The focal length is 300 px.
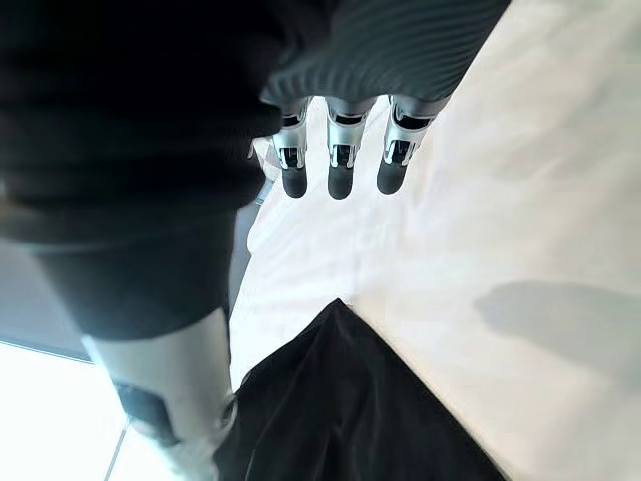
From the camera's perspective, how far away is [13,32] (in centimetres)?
3.7

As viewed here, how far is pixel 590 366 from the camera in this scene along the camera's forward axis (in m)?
0.137

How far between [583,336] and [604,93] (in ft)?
0.439

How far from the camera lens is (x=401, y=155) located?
141 mm

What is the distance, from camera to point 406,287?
0.283 metres

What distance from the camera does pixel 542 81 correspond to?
0.205m

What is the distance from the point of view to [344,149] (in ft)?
0.486

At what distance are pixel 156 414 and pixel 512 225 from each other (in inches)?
8.52

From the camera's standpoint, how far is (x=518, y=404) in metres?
0.163

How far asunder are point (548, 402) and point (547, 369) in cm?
1.6

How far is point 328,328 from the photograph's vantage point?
360 millimetres

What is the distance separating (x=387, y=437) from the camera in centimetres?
22.5

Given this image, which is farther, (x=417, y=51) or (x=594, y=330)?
(x=594, y=330)

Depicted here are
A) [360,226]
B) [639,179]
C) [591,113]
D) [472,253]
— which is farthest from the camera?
[360,226]

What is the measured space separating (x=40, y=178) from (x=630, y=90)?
242 millimetres

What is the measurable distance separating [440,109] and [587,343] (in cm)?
13.2

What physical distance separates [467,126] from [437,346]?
0.190 meters

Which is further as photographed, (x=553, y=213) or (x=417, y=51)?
(x=553, y=213)

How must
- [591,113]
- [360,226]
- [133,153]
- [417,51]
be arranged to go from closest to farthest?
[133,153], [417,51], [591,113], [360,226]

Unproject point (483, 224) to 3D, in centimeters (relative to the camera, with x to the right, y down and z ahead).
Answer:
(12.4, -2.0, 21.9)

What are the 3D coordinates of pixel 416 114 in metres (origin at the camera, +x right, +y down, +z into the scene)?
(0.036, -0.048, 0.106)

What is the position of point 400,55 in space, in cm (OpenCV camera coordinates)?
(2.0, -4.5, 7.0)

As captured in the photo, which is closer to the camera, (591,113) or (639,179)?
(639,179)
